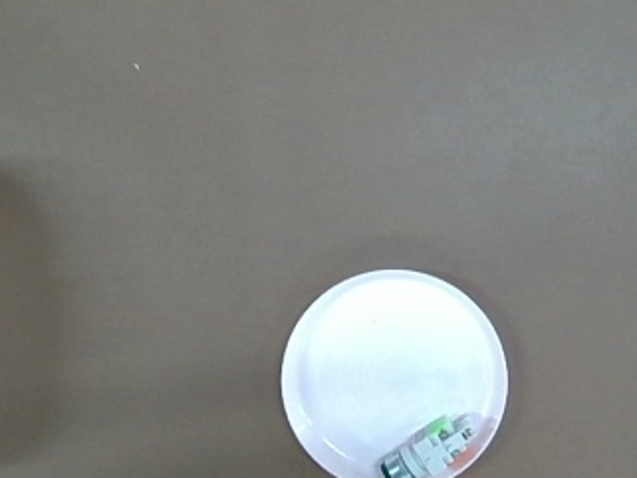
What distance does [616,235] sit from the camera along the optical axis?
0.608 m

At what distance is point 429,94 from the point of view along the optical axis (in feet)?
2.063

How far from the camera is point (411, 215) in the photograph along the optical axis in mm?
633

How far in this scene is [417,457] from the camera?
2.008ft

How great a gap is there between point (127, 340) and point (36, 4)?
0.288 meters

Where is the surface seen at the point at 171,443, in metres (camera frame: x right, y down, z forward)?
(-0.123, 0.175, 0.668)

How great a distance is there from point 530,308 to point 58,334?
1.310 ft

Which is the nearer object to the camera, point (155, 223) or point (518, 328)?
point (518, 328)

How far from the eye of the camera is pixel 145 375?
670 mm

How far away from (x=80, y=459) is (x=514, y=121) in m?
0.466

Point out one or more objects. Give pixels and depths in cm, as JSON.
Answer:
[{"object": "pale pink plate", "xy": [378, 350], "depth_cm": 63.7}]

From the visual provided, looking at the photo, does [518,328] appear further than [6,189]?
No

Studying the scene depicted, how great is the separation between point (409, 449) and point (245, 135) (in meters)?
0.292

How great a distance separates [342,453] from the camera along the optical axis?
63.9 cm

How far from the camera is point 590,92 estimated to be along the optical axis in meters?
0.609

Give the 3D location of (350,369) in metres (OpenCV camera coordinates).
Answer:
(0.027, 0.110, 0.641)

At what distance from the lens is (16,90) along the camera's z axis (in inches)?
26.82
